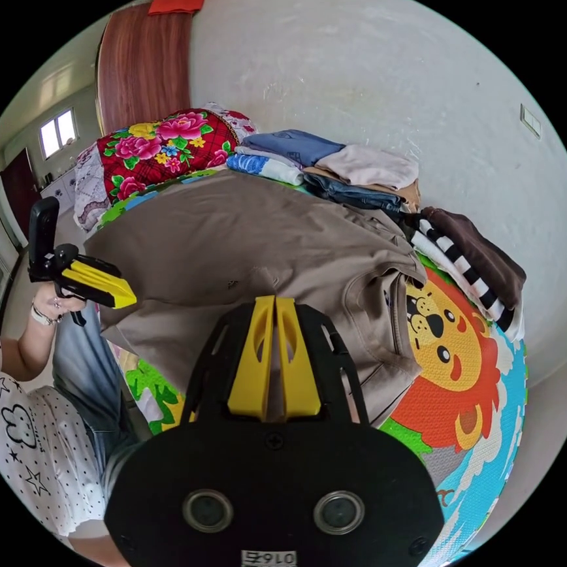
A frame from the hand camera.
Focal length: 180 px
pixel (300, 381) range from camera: 0.065 meters.
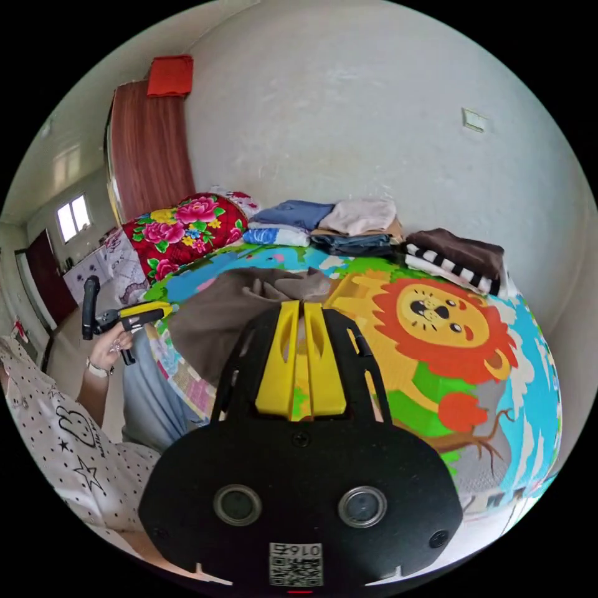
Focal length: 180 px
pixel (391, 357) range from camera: 0.322 meters.
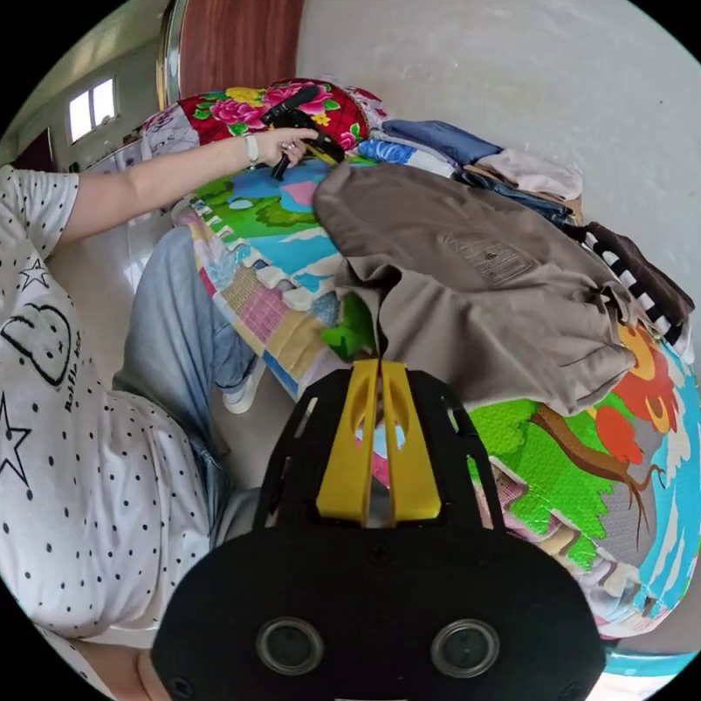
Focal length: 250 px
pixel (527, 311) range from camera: 0.306 meters.
